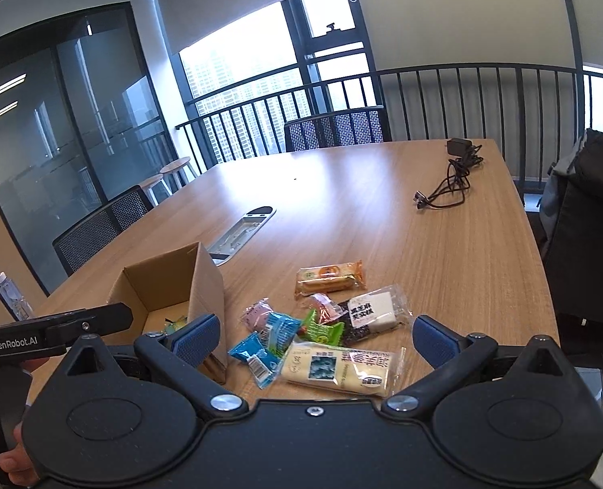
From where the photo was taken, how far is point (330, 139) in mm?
1213

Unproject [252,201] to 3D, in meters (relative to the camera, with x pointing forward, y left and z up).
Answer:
(0.820, 0.136, 0.118)

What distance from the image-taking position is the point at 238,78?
2.153 meters

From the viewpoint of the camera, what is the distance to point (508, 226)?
1.408ft

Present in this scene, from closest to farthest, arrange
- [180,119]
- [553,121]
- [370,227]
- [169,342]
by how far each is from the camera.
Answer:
[169,342] < [370,227] < [553,121] < [180,119]

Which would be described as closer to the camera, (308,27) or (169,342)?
(169,342)

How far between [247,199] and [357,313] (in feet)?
1.908

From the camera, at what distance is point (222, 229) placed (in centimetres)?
72.0

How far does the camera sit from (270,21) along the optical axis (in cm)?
173.5

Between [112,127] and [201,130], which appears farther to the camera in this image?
[201,130]

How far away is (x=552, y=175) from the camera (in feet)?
1.379

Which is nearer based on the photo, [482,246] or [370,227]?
[482,246]

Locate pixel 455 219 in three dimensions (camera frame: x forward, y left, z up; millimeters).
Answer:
(494, -279, 46)

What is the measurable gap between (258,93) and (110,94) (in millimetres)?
1274

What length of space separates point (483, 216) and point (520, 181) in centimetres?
145.6

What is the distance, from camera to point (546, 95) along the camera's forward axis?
108.0 cm

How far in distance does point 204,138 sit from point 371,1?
175.9 cm

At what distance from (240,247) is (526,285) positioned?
52.1 centimetres

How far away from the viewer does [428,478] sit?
0.034 meters

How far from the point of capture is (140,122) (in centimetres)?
219.6

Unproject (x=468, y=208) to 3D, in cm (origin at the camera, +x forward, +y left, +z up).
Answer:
(51.1, -31.9, 7.0)

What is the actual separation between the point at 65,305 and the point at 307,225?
2.263ft

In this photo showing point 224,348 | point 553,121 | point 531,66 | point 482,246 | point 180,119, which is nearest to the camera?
point 224,348
